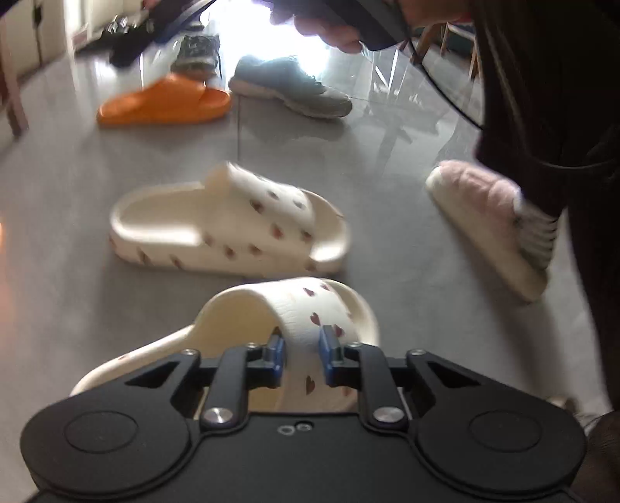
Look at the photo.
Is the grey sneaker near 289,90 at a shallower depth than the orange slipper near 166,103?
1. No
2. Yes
1

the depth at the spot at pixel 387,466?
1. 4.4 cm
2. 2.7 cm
1

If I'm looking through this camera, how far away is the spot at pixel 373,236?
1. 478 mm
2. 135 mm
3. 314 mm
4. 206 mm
3

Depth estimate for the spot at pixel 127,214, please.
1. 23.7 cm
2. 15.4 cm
1

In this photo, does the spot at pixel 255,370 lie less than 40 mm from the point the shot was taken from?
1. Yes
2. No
2

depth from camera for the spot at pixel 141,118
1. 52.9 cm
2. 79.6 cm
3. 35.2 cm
3

